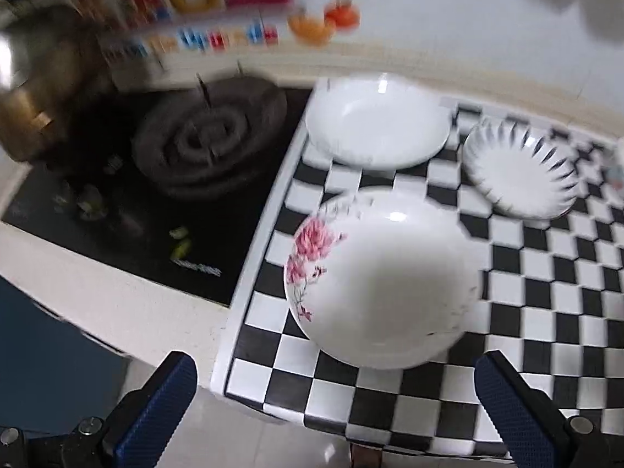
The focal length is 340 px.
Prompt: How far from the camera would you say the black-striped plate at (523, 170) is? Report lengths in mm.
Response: 396 mm

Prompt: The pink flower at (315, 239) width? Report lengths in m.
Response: 0.038 m

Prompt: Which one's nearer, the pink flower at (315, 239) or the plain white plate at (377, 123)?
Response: the pink flower

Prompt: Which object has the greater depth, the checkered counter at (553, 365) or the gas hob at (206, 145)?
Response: the gas hob

